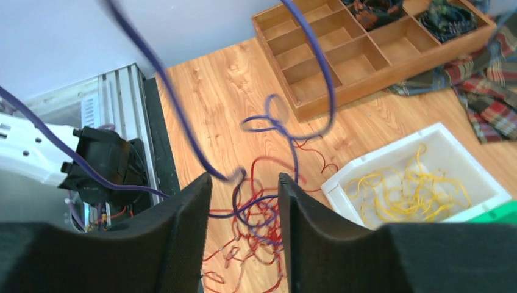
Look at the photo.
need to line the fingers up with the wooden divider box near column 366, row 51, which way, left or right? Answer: right
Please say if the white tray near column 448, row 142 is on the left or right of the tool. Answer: right
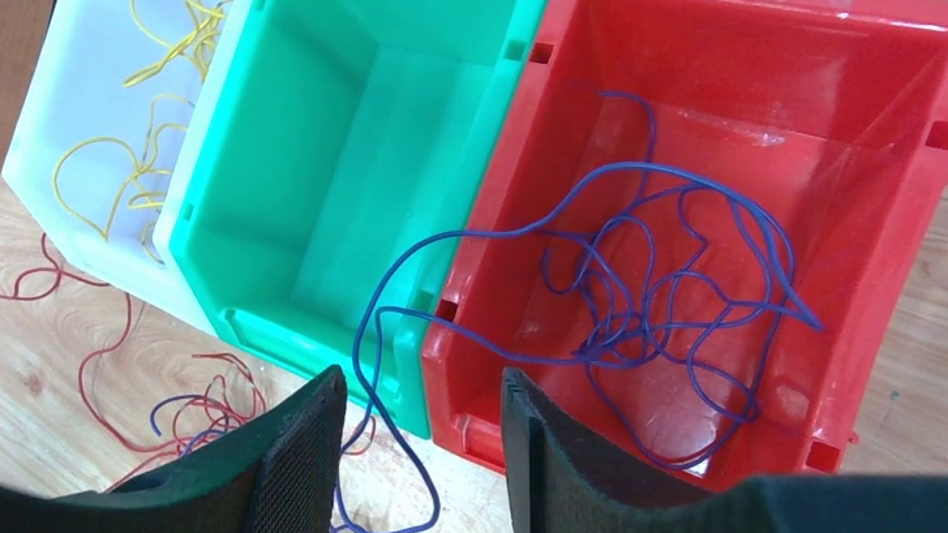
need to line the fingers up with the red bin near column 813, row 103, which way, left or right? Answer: right
